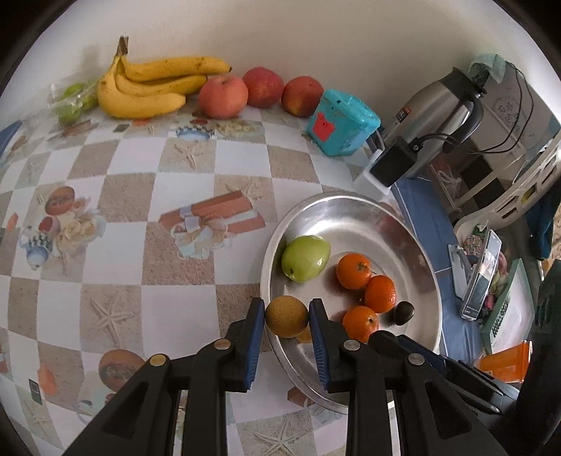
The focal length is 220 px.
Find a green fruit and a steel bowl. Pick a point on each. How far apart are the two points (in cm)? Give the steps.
Green fruit: pixel (306, 255), depth ≈ 18.1 cm
Steel bowl: pixel (349, 220), depth ≈ 25.1 cm
Offset in the image plane ≈ 7.1 cm
Depth offset = 25.1 − 18.1 = 7.0 cm
Straight-line distance = √(offset in the image plane² + depth offset²) = √(7.1² + 7.0²) = 10.0 cm
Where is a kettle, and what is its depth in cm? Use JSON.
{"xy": [425, 118], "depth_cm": 29.4}
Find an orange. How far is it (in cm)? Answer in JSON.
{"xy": [380, 288], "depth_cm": 19.7}
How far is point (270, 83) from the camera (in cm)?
27.3
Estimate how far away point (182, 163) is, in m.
0.214
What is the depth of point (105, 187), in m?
0.169
